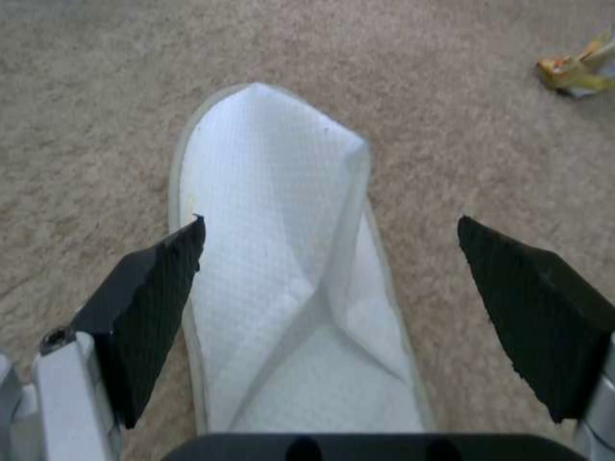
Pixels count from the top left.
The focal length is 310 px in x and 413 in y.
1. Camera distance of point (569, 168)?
22.1 cm
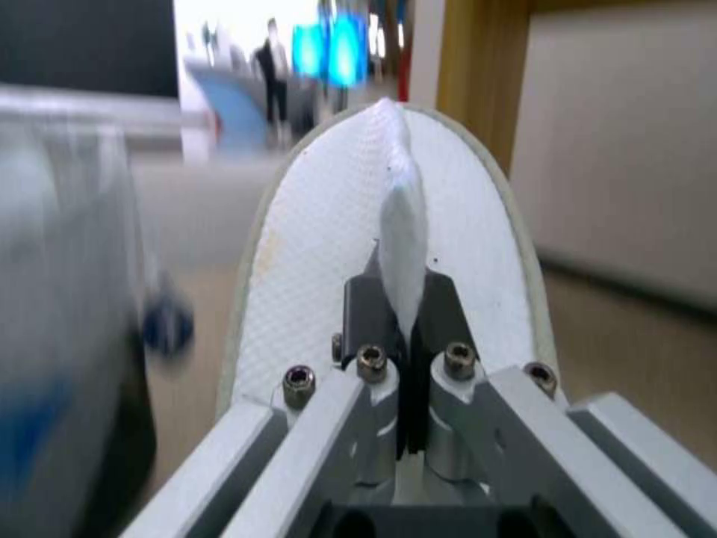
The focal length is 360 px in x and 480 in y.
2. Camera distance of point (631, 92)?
103.5 cm
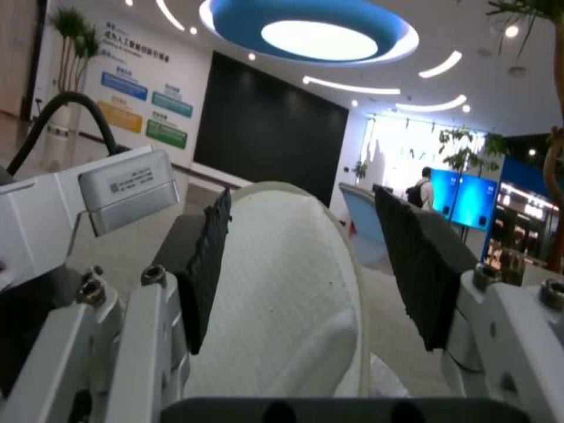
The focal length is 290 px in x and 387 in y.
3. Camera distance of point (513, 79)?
484.4 cm
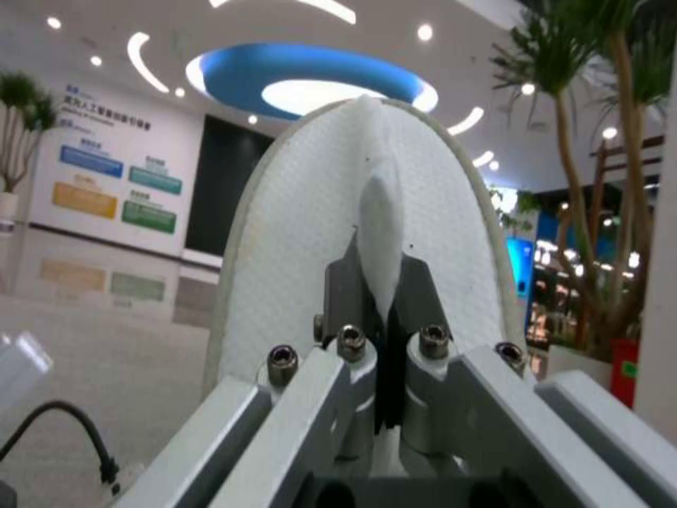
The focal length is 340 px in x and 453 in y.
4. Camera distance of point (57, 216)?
539.2 cm
